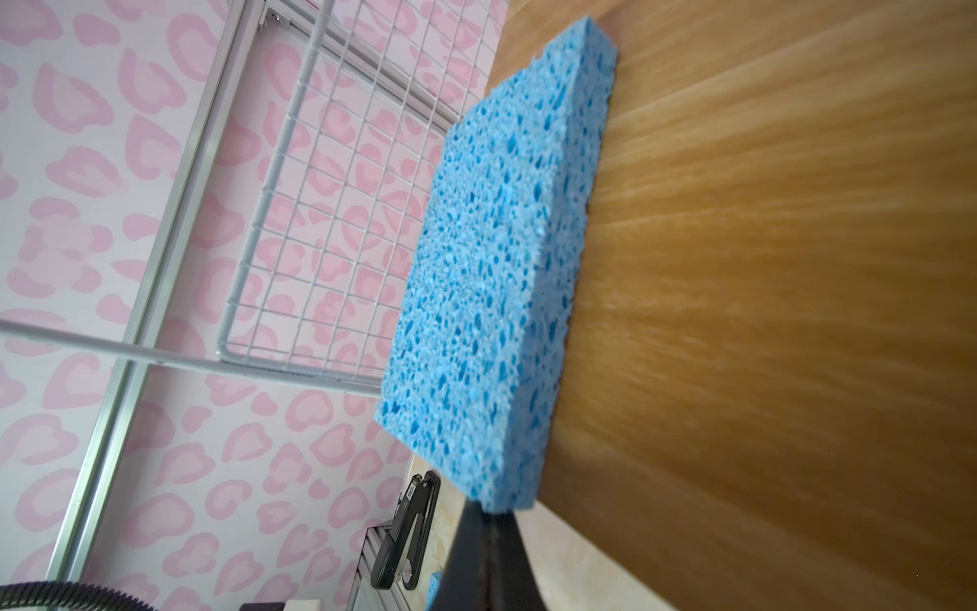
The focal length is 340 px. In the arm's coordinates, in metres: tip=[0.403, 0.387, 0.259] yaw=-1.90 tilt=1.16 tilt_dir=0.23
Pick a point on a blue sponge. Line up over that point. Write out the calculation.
Blue sponge: pixel (496, 275)
Where the gripper would land: (490, 501)
Offset right in the picture ≈ 0.022 m
Offset up in the picture ≈ 0.052 m
Picture right, in the arm's axes = (cos(yaw), sin(yaw)) = (cos(-1.90), sin(-1.90)) = (-0.323, -0.946)
Picture up, in the arm's axes = (-sin(yaw), cos(yaw)) = (0.946, -0.323)
Move = offset right · picture right + offset up · picture up = 0.022 · (-0.323, -0.946) + 0.052 · (0.946, -0.323) = (0.042, -0.038) m
Goal = tip + move = (0.403, 0.387) + (0.042, -0.038) = (0.445, 0.349) m
Distance to move = √(0.042² + (-0.038)²) = 0.057 m
Lined up to begin with (within 0.02 m)? 0.057 ≥ 0.02, so no
